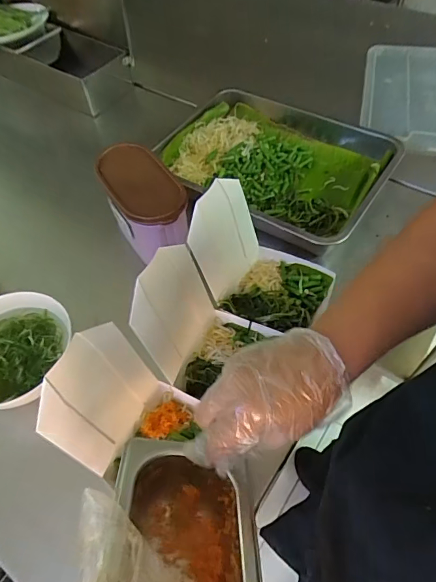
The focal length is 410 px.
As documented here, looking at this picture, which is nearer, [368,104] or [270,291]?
[270,291]

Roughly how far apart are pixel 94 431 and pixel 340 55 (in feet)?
3.957

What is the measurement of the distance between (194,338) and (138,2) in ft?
3.766

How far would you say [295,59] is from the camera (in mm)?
1210

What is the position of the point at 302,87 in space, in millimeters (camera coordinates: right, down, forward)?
(268, -642, 1310)

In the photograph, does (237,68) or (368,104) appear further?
(237,68)

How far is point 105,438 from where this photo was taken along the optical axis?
1.425 ft

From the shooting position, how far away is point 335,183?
740mm

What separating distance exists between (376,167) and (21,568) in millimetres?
728

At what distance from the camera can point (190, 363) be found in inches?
20.65

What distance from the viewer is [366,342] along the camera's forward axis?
0.316 meters

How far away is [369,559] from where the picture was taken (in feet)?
0.913

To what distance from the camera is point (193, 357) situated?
528 mm

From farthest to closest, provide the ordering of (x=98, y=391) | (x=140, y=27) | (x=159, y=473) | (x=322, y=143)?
(x=140, y=27)
(x=322, y=143)
(x=98, y=391)
(x=159, y=473)

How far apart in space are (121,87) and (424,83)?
66.9 centimetres

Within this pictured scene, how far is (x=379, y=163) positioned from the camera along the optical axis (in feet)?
2.237

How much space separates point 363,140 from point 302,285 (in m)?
0.341

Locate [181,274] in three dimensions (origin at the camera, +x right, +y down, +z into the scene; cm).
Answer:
(-4.2, -1.8, 47.6)

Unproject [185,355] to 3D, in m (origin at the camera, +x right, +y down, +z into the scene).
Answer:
(-0.041, 0.080, 0.512)

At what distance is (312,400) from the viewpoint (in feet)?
0.986

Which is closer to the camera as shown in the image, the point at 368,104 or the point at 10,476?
the point at 10,476

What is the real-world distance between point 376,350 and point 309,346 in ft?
0.174

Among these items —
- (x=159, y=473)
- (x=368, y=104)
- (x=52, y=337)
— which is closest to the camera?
(x=159, y=473)
